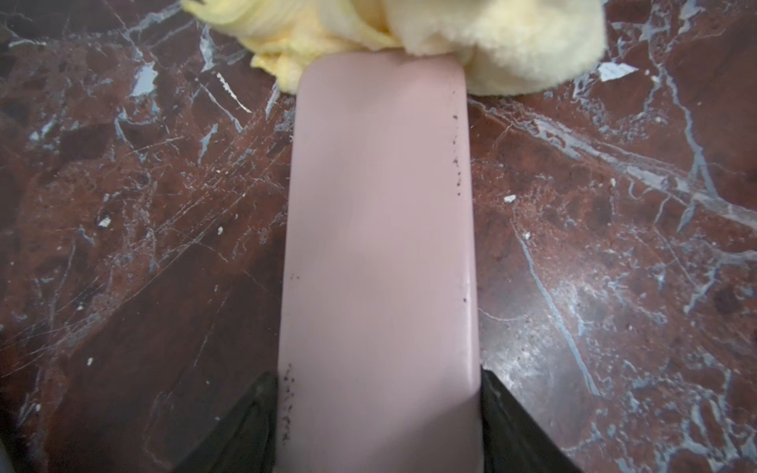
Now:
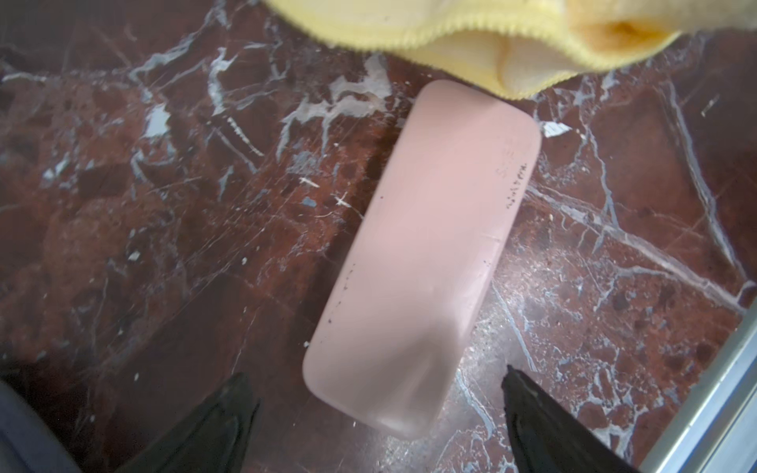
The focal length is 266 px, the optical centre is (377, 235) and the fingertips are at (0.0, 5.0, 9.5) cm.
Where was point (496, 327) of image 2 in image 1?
[537, 328]
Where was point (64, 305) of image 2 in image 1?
[28, 274]
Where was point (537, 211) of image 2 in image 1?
[593, 174]
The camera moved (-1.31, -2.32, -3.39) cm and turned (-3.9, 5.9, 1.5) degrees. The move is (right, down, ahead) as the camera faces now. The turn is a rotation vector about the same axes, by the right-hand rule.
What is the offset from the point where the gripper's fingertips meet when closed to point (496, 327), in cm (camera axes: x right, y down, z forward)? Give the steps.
Same point in image 1: (537, 328)
Lens distortion: small
Without the rotation = (537, 328) rotated by (3.9, -5.9, -1.5) degrees = (501, 300)
Disparity in y = 300 - 327 = -27 px
Pixels from centre = 300 - 235 = 65 px
Depth = (focal length * move down - pixels from centre * move ahead) / disparity = (266 * (-2.32) - 65 * (-3.39)) / (-27) = (-617.12 - (-220.35)) / (-27) = -396.77 / (-27) = 14.7 cm
Right of the camera ≈ 6.6 cm
Down from the camera ≈ 4.8 cm
From the fingertips = (right, down, depth) - fingertips = (6.6, 4.8, 14.7) - (0.0, 5.0, 9.5) = (6.6, -0.2, 5.2) cm
Between the fingers? no
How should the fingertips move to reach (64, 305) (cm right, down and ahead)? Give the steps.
Same point in image 1: (28, 274)
Lens distortion: small
Without the rotation = (28, 274) rotated by (3.9, -5.9, -1.5) degrees = (-53, 271)
Disparity in x = -53 - 64 = -117 px
Pixels from centre = -53 - 377 = -430 px
Depth = (focal length * move right - pixels from centre * move ahead) / disparity = (266 * (-1.31) - (-430) * (-3.39)) / (-117) = (-348.46 - 1457.7) / (-117) = -1806.16 / (-117) = 15.4 cm
Right of the camera ≈ -18.2 cm
Down from the camera ≈ 3.8 cm
From the fingertips = (right, down, depth) - fingertips = (-18.2, 3.8, 15.4) - (0.0, 5.0, 9.5) = (-18.2, -1.2, 5.9) cm
Between the fingers? no
